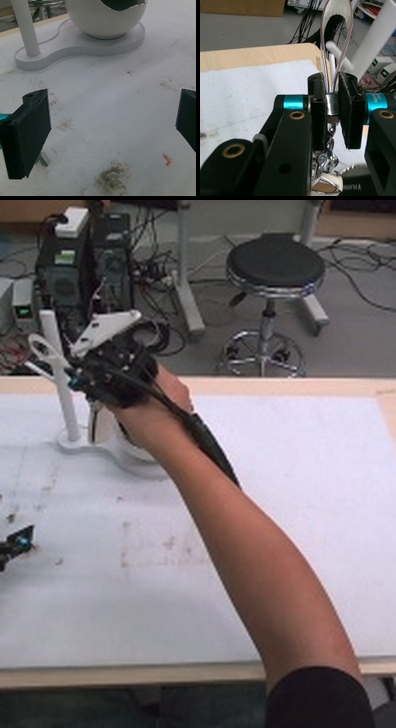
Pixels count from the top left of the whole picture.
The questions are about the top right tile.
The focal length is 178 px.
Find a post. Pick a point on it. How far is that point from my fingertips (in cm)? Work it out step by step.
Where the fingertips would meet: pixel (330, 108), depth ≈ 11.2 cm
Post: pixel (382, 37), depth ≈ 15.6 cm
Ahead = object depth - fingertip depth = 15.6 - 11.2 = 4.4 cm
Right of the fingertips ≈ 4.9 cm
Down from the fingertips ≈ -6.0 cm
Total distance = sqrt(ahead^2 + right^2 + down^2) = sqrt(4.4^2 + 4.9^2 + (-6.0)^2) = 8.9 cm
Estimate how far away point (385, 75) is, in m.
1.56
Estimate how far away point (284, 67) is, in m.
0.44
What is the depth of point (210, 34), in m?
1.42
